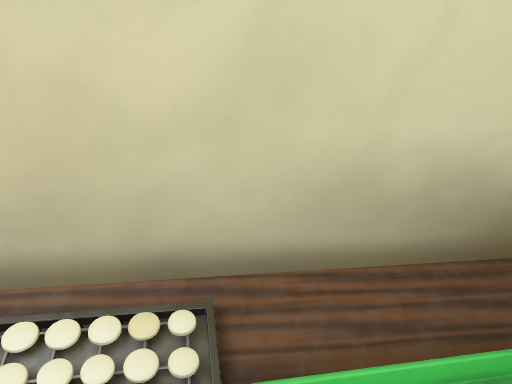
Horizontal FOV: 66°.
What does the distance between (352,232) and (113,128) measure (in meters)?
0.818

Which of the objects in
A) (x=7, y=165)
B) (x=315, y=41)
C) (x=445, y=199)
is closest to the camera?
(x=315, y=41)

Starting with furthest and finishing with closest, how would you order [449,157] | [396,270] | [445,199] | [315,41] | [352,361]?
[445,199] > [449,157] > [396,270] > [315,41] > [352,361]

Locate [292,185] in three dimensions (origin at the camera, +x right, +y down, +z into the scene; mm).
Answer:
(107, -19, 1147)

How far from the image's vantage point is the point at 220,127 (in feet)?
3.254

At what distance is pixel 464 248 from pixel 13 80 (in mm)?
1522

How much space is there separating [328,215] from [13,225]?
0.911m

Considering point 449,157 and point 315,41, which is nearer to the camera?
point 315,41

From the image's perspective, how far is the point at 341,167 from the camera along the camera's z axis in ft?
3.731

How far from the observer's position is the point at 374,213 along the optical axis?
50.31 inches

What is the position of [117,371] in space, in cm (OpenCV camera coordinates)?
(-26.4, 34.2, 74.5)

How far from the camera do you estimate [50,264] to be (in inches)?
46.34

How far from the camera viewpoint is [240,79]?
3.030 ft

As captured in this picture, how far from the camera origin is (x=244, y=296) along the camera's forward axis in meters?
0.947

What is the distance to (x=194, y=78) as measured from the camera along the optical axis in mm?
903

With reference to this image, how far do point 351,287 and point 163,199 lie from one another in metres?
0.561

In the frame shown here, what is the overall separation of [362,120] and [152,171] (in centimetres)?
57.7

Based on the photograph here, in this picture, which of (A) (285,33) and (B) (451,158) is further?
(B) (451,158)

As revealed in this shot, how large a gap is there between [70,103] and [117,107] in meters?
0.101

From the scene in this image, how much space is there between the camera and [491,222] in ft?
4.620

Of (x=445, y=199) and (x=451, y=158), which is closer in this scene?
(x=451, y=158)

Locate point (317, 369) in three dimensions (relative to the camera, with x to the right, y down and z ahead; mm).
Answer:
(129, 371, 818)

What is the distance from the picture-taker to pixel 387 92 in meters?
1.011
